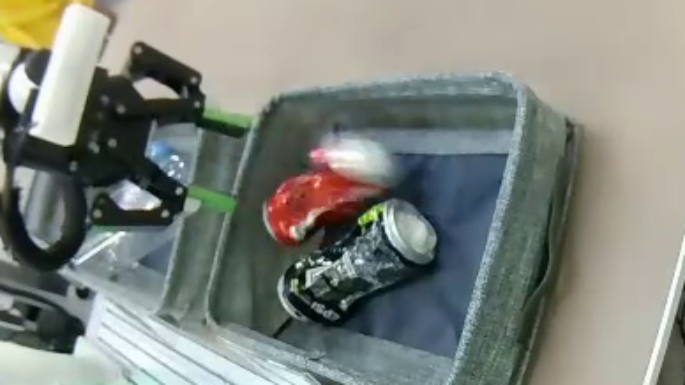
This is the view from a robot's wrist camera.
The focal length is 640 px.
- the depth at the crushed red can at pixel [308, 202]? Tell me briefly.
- The depth is 0.530 metres.
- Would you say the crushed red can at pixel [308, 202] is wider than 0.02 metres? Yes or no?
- yes
